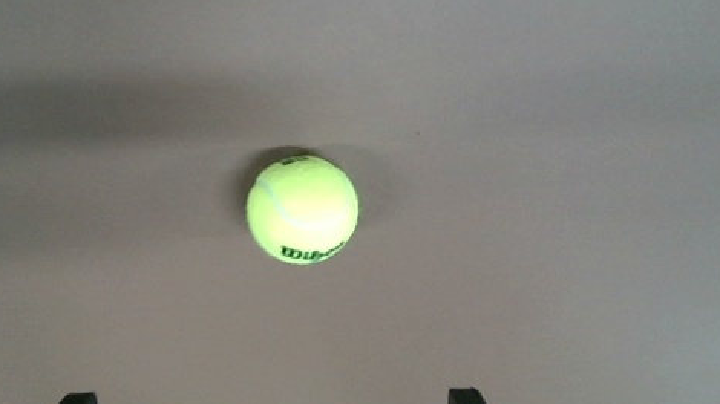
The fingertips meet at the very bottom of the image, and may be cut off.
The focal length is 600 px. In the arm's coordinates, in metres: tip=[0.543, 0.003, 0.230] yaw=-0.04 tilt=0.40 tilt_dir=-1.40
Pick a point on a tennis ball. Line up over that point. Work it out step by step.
Tennis ball: pixel (301, 208)
Going straight down, the gripper lands at: (256, 98)
Error right in the image ~ 0.022 m
Error up in the image ~ -0.049 m
Image right, in the arm's axes = (cos(yaw), sin(yaw)) = (cos(-0.04), sin(-0.04)) = (0.999, -0.040)
Image up, in the arm's axes = (-sin(yaw), cos(yaw)) = (0.040, 0.999)
Move = error right * image right + error up * image up = 0.022 * (0.999, -0.040) + (-0.049) * (0.040, 0.999) = (0.020, -0.050) m
Target = tip + move = (0.543, 0.003) + (0.020, -0.050) = (0.563, -0.047) m
Length of the move = sqrt(0.020**2 + (-0.050)**2) = 0.054 m
Lined up before the move (within 0.02 m)? 0.054 >= 0.02, so no
